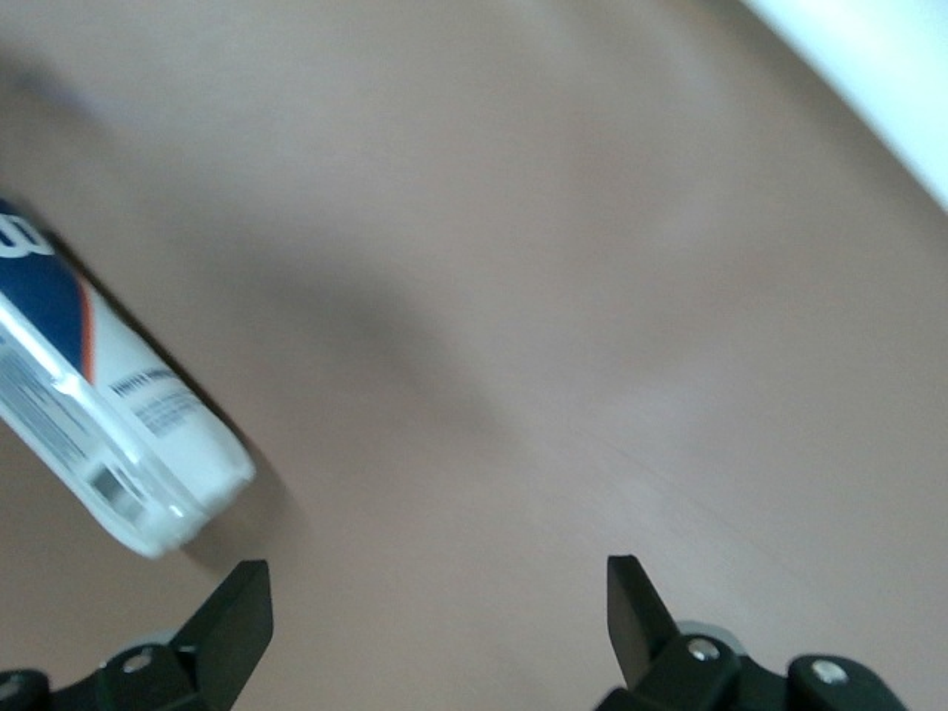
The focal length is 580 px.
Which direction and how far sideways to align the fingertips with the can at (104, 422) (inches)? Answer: For the can at (104, 422): 6.7 in to the left.
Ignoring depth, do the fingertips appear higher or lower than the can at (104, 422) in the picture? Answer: In the picture, the fingertips appear lower than the can at (104, 422).
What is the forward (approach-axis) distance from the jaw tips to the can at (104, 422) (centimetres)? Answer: The can at (104, 422): 11.6 cm.
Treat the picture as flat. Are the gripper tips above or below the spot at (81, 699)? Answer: In the picture, the gripper tips are above the spot at (81, 699).
